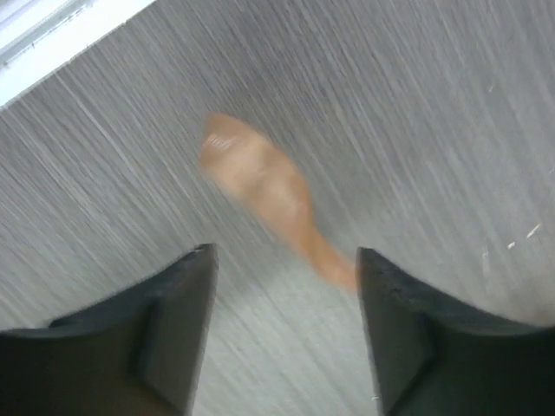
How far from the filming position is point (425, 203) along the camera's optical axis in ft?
0.78

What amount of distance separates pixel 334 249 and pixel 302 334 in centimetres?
6.4

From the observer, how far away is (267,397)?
0.873ft

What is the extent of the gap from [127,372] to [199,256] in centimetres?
6.0

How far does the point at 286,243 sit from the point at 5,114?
0.589 feet

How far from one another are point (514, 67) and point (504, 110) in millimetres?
26

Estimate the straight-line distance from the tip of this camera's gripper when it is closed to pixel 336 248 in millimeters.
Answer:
100

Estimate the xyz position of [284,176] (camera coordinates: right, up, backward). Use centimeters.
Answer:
(0.4, 1.9, -23.1)

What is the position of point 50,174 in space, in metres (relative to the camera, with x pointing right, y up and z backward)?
(-0.135, 0.020, -0.226)

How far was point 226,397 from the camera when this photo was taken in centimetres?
26.5

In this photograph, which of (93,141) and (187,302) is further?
(93,141)

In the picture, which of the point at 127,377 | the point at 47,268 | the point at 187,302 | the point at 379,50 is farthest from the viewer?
the point at 47,268

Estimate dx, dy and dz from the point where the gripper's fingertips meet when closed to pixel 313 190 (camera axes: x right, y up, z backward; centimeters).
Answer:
(2.0, 3.0, -8.4)

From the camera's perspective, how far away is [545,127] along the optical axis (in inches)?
9.01

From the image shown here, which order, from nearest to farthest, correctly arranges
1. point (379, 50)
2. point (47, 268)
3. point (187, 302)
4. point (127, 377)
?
point (127, 377)
point (187, 302)
point (379, 50)
point (47, 268)

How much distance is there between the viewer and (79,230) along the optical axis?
0.23 metres

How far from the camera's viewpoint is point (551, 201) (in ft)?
0.79

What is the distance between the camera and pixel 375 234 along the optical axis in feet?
0.79

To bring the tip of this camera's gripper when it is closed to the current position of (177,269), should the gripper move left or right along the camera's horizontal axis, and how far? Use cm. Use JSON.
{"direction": "left", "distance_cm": 3.4}

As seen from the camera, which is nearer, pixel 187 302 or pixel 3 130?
pixel 187 302

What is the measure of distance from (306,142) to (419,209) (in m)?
0.09

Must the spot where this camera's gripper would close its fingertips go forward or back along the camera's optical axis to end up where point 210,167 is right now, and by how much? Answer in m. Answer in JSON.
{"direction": "forward", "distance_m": 0.079}

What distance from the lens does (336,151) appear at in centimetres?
22.8

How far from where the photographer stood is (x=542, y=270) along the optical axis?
25.1 cm

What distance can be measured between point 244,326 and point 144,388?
0.17 m

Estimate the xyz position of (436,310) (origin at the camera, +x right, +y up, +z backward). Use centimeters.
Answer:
(3.5, -2.3, -8.1)
